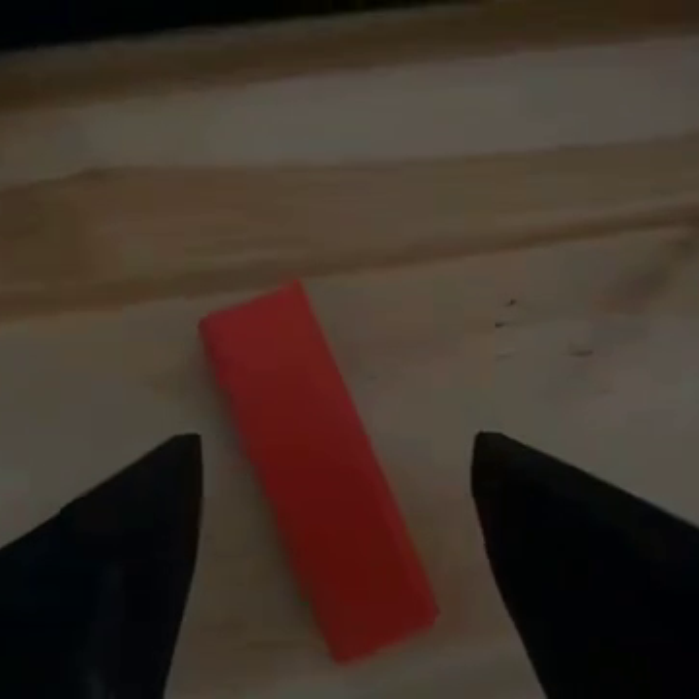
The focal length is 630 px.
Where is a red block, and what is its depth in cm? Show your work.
Location: (317, 466)
Edges: (247, 304), (389, 644)
Size in pixels = √((389 - 247)² + (644 - 304)²) = 368 px
Actual size ≈ 7.9 cm
Distance = focal length × actual size / size in pixels = 630 × 7.9 / 368 = 13.5 cm
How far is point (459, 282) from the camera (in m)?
0.152
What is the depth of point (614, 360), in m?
0.151
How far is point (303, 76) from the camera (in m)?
0.158
